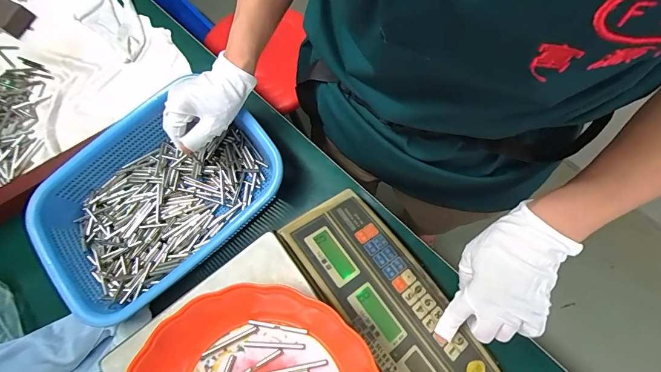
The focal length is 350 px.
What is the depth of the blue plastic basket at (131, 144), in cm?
43.3
